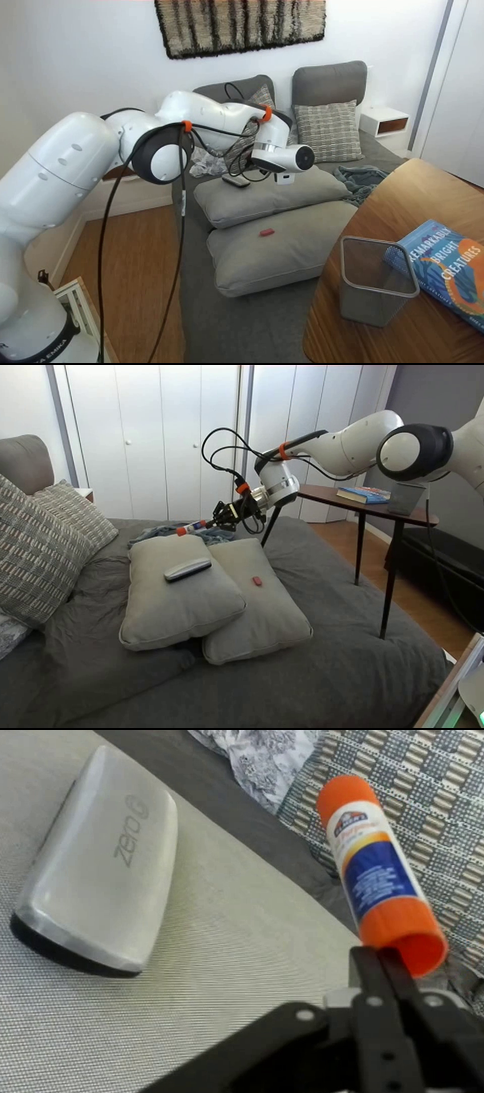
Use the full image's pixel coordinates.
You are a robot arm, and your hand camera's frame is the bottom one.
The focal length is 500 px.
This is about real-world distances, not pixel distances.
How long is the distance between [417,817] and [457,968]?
307 millimetres

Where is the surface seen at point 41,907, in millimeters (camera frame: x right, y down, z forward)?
(-83, -2, 216)

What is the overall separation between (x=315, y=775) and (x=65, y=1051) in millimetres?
641

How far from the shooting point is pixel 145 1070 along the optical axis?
0.787 feet

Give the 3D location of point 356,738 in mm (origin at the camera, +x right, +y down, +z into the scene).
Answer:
(171, -256, 733)

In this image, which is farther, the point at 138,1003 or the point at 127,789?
the point at 127,789

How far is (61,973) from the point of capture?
23.9cm

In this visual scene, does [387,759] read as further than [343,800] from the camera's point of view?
Yes

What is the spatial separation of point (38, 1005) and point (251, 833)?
557 millimetres

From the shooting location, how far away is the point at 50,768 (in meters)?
0.333

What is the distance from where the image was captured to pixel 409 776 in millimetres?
707

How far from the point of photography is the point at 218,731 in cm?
88.6

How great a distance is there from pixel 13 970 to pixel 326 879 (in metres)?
0.575

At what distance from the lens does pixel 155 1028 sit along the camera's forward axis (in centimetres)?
25.1

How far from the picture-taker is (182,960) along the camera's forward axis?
0.282m

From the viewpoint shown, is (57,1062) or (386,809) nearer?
(57,1062)

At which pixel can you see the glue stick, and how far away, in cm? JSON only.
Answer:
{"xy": [373, 864], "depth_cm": 18.4}

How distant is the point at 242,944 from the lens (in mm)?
320
